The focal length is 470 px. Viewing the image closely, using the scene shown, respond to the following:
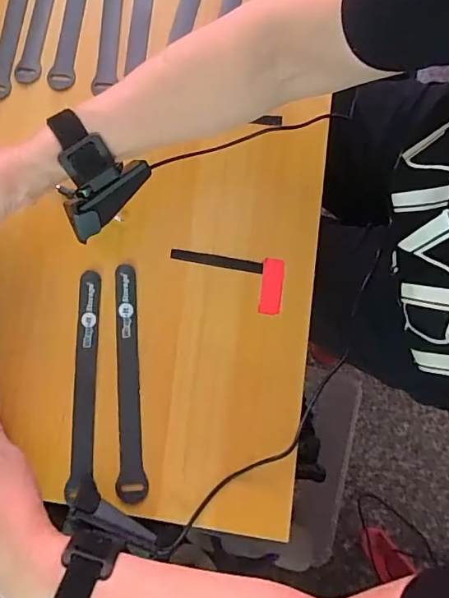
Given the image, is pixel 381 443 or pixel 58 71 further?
pixel 381 443

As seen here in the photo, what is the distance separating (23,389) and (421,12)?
43.6 centimetres

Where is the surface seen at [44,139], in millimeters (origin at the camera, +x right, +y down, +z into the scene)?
(-129, -115, 313)

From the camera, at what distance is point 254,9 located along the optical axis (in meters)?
0.32

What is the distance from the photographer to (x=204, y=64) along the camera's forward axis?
0.33 meters

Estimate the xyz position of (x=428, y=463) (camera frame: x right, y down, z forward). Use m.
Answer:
(0.390, 0.312, 0.993)

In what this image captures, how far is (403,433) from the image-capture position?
993 millimetres

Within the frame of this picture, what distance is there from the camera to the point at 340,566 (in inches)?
38.02

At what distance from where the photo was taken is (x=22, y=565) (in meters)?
0.32

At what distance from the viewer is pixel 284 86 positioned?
0.34 m

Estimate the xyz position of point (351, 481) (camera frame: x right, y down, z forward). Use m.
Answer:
(0.241, 0.348, 0.984)

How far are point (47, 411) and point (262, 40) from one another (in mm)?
350

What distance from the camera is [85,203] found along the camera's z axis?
360mm

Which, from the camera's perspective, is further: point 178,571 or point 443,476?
point 443,476

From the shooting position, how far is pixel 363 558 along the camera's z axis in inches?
38.58

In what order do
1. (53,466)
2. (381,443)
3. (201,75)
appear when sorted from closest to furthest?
1. (201,75)
2. (53,466)
3. (381,443)

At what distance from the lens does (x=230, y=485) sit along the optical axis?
41.5cm

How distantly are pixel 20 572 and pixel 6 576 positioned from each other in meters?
0.01

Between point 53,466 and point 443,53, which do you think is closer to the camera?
point 443,53

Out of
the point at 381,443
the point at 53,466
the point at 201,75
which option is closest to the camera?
the point at 201,75

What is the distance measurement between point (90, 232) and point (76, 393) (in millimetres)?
148

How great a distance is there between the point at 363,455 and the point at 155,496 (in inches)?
26.55

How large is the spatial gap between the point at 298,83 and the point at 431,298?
183mm
